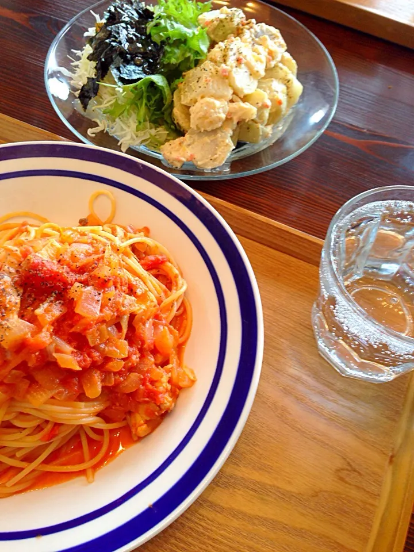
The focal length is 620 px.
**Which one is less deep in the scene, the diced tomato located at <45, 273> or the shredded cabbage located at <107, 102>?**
The closer one is the diced tomato.

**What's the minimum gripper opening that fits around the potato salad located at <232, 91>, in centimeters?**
About 6.7 centimeters across.

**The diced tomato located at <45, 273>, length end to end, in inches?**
1.1 inches, roughly.

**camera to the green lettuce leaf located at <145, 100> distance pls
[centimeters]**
The camera is 41.7 centimeters from the green lettuce leaf located at <145, 100>.

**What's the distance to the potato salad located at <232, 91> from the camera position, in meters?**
Roughly 0.403 meters from the viewpoint.

